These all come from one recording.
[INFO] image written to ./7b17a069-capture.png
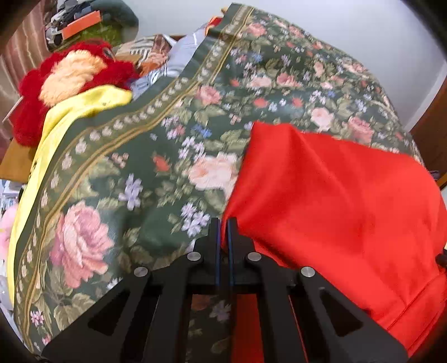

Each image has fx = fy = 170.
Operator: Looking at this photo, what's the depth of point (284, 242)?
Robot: 106 mm.
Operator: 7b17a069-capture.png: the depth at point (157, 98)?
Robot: 218 mm.
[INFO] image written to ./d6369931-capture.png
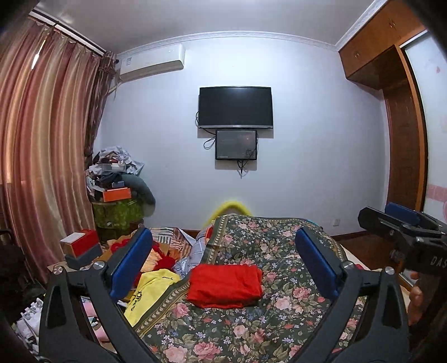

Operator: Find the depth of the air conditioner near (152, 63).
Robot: 1445 mm.
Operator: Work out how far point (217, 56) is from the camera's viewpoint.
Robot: 1531 mm.
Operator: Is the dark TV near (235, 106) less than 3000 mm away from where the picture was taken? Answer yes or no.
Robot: Yes.
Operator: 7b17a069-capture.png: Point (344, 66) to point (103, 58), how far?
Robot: 629 mm.
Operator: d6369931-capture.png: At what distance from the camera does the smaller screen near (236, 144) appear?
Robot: 1570 mm.
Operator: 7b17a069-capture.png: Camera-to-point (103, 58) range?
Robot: 212 mm.
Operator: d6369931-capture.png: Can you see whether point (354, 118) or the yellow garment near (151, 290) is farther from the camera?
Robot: Point (354, 118).
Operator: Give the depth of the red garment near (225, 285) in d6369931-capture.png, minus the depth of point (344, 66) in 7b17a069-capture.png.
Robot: 163 mm.
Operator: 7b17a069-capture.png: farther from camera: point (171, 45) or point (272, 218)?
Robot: Point (171, 45).
